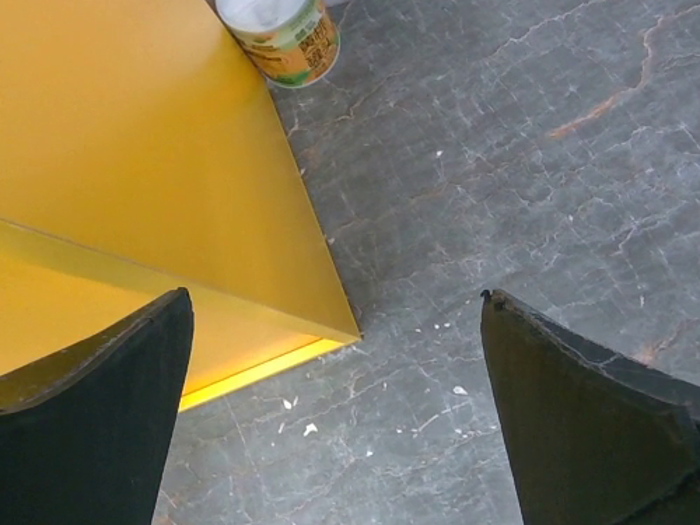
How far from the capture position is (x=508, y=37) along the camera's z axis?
16.84 inches

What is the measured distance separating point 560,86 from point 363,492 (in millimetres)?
330

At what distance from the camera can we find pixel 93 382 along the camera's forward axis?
91 mm

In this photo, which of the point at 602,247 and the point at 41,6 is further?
the point at 602,247

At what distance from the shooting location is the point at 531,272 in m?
0.387

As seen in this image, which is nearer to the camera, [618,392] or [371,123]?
[618,392]

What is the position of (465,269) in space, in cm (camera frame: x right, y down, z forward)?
(8.4, 0.5, 39.9)

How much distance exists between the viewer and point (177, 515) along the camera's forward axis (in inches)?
16.26

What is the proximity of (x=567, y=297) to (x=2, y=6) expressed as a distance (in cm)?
35.3

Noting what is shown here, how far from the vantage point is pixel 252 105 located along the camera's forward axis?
14.97 inches

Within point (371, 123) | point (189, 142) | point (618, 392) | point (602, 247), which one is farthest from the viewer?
point (371, 123)

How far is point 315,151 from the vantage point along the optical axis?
44.7cm

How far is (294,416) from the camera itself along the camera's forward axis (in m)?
0.407

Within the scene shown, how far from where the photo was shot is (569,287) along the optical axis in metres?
0.379

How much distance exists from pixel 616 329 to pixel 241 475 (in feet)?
0.934

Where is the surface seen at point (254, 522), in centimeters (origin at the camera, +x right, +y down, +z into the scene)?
(-6.9, 18.8, 39.8)

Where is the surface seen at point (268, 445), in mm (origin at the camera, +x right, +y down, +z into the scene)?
(-61, 136, 407)

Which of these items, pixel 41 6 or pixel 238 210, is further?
pixel 238 210

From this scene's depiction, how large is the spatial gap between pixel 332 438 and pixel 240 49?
304 millimetres

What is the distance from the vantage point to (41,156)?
0.122 meters

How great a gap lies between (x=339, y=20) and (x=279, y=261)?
11.18 inches

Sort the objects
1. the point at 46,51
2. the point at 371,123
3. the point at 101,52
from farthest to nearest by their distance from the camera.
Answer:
the point at 371,123, the point at 101,52, the point at 46,51
